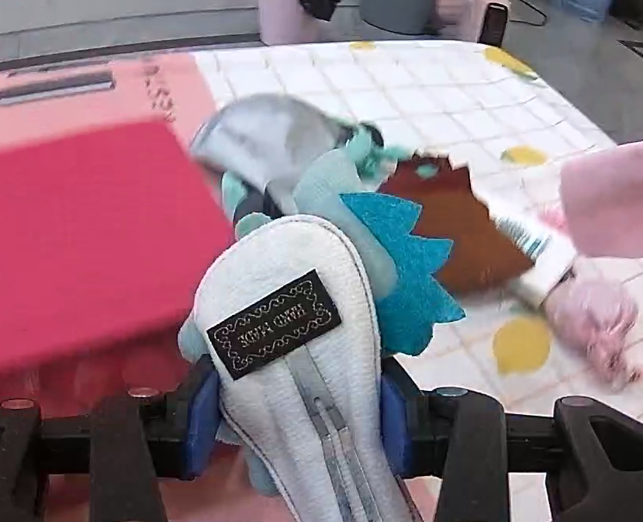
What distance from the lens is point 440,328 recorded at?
340 millimetres

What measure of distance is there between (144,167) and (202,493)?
0.147m

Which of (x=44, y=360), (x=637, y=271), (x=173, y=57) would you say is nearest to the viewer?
(x=44, y=360)

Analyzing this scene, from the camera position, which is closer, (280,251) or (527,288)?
(280,251)

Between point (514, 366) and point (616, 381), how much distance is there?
6.9cm

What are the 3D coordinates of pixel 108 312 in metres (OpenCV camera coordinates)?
(-0.065, 0.016, 0.170)

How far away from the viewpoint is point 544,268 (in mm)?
363

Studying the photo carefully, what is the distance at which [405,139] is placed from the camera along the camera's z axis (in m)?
0.487

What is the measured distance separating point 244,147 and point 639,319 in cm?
30.3

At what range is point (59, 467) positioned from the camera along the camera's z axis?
92mm

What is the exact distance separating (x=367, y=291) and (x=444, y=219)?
243 millimetres

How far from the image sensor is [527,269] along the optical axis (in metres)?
0.357

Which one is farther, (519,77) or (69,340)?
(519,77)

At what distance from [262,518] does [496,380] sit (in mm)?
153

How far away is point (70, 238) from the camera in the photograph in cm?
18.8

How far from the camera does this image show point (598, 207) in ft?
0.810

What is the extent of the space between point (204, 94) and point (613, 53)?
7.168ft

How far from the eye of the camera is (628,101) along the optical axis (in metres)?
1.736

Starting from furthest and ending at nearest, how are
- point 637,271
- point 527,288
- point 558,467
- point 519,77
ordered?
point 519,77 > point 637,271 > point 527,288 > point 558,467

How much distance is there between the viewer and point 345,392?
13.5 centimetres

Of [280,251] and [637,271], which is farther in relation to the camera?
[637,271]

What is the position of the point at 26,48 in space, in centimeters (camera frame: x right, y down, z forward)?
(-79.1, -56.5, 134.6)

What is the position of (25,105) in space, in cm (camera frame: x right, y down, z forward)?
(-24.9, -12.9, 43.2)
